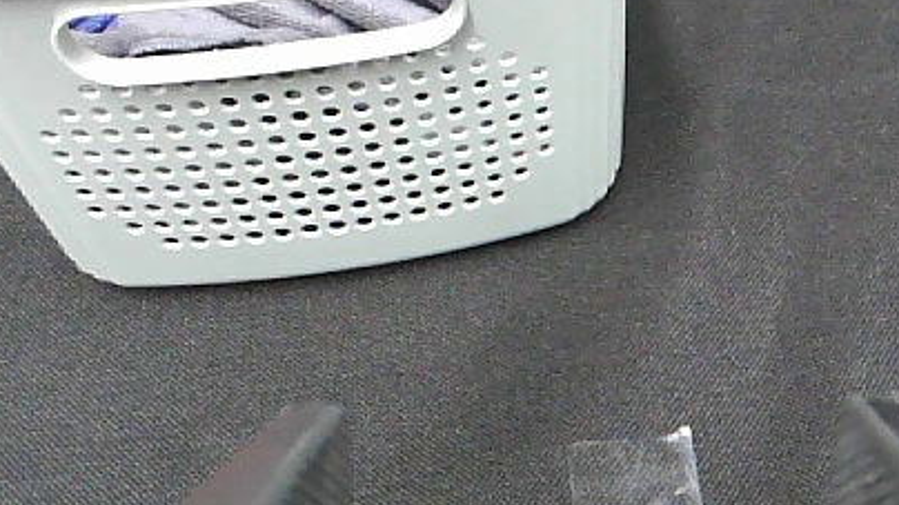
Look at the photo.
the basket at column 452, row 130 side relative to gripper (left/right): left
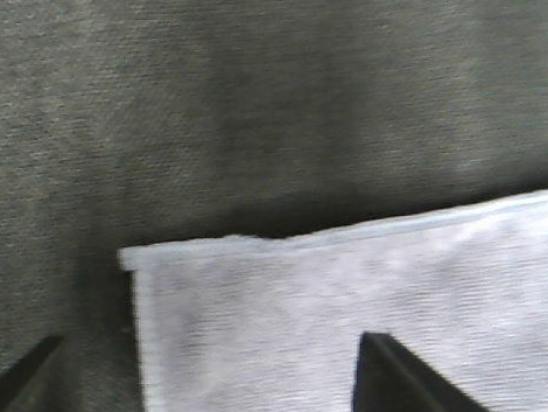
the towel at column 250, row 322 side relative to gripper (left/right): right
